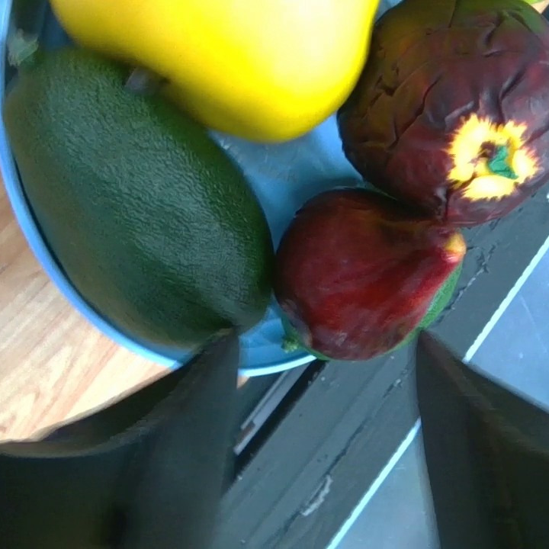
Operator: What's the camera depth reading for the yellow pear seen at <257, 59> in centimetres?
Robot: ~10.3 centimetres
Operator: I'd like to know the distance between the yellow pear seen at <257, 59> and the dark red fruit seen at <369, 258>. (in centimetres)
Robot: ~5.5 centimetres
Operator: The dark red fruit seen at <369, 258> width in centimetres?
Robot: ~4.7 centimetres
